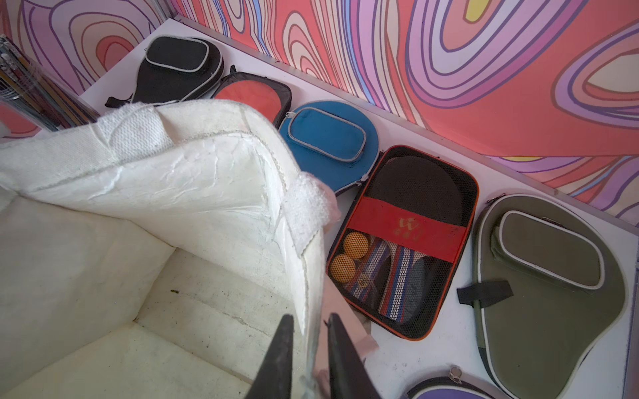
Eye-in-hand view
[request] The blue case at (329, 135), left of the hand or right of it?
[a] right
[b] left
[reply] [a]
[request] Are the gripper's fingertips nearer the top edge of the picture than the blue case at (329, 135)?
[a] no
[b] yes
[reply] [a]
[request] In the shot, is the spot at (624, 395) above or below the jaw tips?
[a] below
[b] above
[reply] [a]
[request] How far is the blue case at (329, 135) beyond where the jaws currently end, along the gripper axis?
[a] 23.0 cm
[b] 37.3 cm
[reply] [b]
